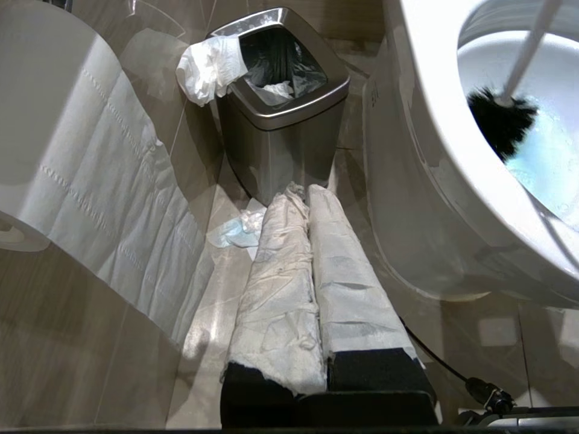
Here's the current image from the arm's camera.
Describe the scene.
This is a close view down into a bathroom with tan tiled surfaces. A white toilet with a dark-bristled brush in its bowl is on the right, a lined metallic bin stands at the top, and a large roll of white paper hangs on the left. Two gripper fingers wrapped in pale, wrinkled material reach in from the bottom.
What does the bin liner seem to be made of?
It seems to be made of thin plastic.
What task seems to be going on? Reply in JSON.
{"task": "cleaning a bathroom"}
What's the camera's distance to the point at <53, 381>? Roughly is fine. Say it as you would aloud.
thirty-two centimetres
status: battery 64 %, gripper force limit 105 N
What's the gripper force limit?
105 N
